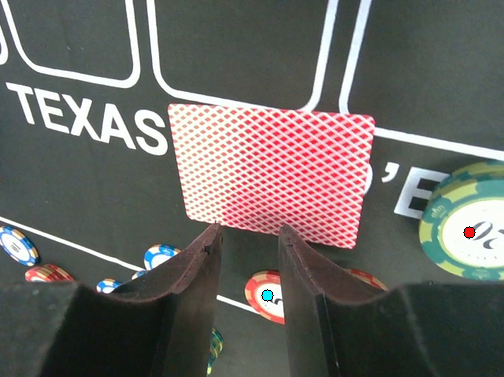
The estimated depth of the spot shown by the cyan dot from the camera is 17.5 cm.
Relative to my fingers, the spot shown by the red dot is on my right.
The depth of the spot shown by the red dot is 10.0 cm.
